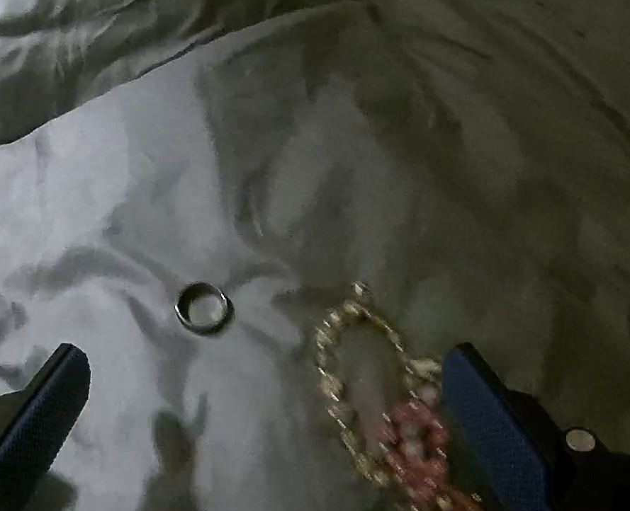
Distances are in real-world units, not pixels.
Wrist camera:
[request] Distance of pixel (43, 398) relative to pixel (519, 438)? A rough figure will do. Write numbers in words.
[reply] ten centimetres
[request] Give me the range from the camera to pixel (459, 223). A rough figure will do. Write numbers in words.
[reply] nineteen centimetres
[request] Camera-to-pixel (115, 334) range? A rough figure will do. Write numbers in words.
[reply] sixteen centimetres
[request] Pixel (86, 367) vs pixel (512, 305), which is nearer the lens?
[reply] pixel (86, 367)
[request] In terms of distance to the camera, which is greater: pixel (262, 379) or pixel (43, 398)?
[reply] pixel (262, 379)
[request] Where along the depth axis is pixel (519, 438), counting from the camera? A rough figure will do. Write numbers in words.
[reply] seven centimetres
